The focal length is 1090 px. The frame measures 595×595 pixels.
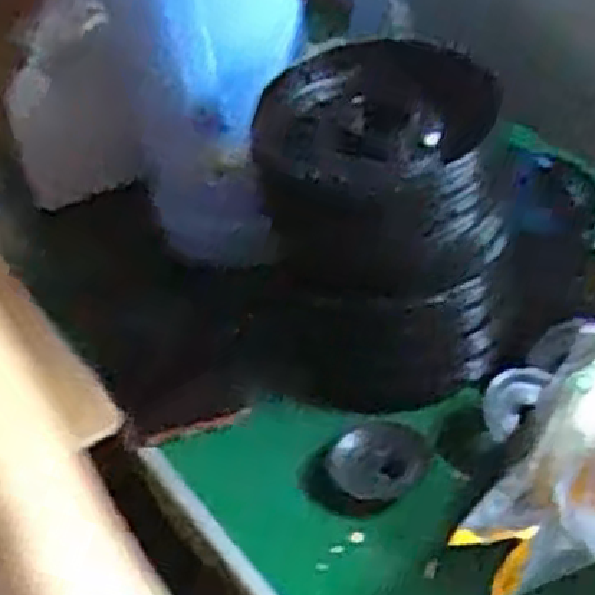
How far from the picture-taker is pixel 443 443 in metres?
0.655

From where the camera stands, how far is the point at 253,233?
0.753 meters

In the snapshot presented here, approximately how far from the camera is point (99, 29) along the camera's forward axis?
29.34 inches

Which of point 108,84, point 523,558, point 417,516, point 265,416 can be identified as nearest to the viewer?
point 523,558

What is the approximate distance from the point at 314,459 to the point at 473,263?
15.2 centimetres

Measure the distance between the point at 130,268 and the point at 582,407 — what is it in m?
0.432

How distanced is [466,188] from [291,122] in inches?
4.65

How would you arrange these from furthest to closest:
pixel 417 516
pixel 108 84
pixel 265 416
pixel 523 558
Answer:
1. pixel 108 84
2. pixel 265 416
3. pixel 417 516
4. pixel 523 558

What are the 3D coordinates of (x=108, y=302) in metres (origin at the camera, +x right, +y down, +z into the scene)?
(-0.159, 0.005, 0.944)

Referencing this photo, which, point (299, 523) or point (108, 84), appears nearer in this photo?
point (299, 523)

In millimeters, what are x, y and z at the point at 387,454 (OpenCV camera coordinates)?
(53, 94, 641)

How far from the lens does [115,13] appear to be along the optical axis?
72.7 cm

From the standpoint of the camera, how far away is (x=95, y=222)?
88.3 cm

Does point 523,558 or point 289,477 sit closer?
point 523,558

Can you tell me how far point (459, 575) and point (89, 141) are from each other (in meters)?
0.424

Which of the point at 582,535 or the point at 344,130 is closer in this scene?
the point at 582,535

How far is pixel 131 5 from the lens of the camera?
2.313 feet

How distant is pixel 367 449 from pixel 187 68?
265 millimetres

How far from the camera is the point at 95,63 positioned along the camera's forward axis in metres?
0.767

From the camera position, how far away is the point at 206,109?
72.3 centimetres

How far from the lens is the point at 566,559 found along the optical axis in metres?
0.558

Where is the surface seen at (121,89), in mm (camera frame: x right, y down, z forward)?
(-118, -140, 767)

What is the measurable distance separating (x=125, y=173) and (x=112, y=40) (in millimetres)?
109
